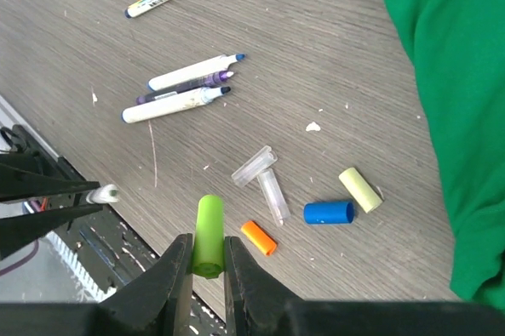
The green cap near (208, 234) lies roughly 9 millimetres from the fingertips.
